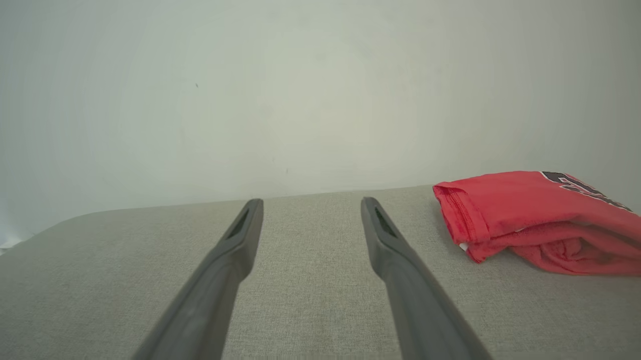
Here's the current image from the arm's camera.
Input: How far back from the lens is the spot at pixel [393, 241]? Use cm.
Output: 8.5 centimeters
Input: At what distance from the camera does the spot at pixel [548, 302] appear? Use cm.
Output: 21.9 centimeters
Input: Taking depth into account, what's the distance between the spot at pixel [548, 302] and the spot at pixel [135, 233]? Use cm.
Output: 57.7 centimeters
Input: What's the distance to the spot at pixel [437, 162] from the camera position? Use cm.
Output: 62.0 centimeters
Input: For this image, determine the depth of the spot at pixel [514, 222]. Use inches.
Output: 9.5 inches
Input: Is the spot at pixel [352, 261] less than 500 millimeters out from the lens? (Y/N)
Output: Y
